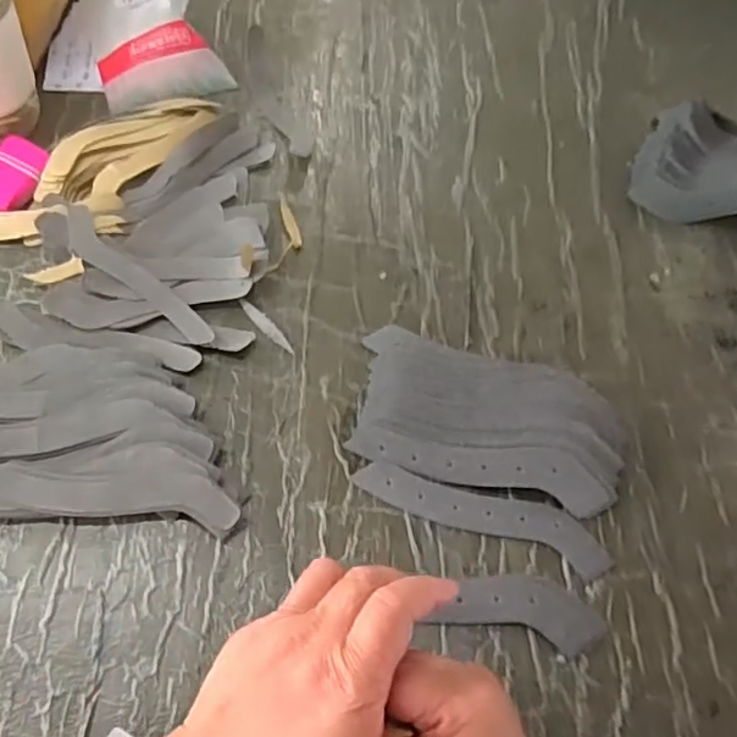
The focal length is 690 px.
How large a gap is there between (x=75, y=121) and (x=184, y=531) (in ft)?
1.271

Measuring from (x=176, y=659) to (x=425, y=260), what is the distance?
357 mm

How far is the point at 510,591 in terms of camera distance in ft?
1.479

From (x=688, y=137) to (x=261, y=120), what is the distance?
0.352m

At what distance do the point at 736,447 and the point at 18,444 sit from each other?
1.616 feet

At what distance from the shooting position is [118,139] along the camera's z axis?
0.555 meters

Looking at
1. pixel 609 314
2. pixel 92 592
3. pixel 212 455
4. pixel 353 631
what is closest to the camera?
pixel 353 631

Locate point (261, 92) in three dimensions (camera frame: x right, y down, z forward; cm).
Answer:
(-10.3, -25.2, 64.2)

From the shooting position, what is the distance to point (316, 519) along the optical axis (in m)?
0.455

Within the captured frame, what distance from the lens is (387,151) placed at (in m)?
0.632

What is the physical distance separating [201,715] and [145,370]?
0.253m

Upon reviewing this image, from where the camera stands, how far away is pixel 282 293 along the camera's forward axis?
53.9 cm

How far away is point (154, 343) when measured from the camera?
1.588 ft

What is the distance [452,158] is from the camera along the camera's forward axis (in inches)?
25.37

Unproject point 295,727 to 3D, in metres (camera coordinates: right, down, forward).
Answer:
(-0.029, 0.140, 0.262)

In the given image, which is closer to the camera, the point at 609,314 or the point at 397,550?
the point at 397,550

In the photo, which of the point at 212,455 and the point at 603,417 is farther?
the point at 603,417

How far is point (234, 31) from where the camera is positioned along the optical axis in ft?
2.230

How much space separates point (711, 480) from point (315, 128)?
41.6 cm

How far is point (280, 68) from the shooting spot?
0.662 m

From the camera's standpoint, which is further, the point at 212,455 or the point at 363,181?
the point at 363,181

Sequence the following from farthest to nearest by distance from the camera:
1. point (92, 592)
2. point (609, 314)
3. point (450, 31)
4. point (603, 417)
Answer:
point (450, 31) → point (609, 314) → point (603, 417) → point (92, 592)

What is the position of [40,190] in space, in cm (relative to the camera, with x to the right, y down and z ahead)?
(-26.5, -14.4, 52.6)
